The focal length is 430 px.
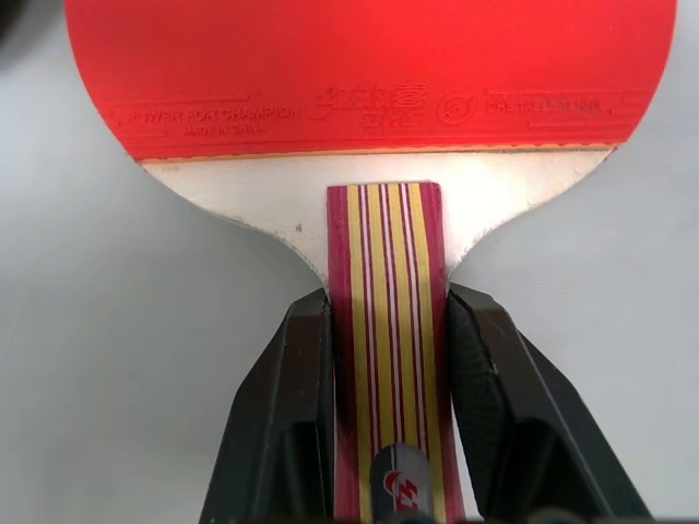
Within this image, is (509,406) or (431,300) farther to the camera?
(431,300)

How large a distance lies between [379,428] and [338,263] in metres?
0.033

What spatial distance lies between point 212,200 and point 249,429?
0.054 m

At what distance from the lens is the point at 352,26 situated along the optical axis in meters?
0.091

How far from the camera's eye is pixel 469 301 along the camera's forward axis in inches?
3.18

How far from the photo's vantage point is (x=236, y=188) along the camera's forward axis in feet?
0.310

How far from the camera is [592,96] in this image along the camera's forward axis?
3.74 inches

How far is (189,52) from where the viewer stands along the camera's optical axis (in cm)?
9.1

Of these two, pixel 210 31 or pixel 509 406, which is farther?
pixel 210 31

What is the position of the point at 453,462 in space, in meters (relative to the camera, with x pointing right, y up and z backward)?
(0.021, -0.038, -0.082)

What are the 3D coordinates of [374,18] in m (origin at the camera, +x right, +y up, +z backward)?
(0.006, 0.052, -0.091)

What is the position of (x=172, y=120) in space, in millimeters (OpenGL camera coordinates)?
(-37, 31, -93)

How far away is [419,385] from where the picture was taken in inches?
3.23

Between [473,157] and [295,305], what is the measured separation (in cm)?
5.0

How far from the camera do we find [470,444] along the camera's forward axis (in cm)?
7.4

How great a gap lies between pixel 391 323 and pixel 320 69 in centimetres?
5.6

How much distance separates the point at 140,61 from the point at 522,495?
0.355 ft

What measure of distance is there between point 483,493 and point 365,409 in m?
0.024

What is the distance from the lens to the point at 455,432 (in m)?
0.091

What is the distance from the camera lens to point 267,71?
9.2 cm
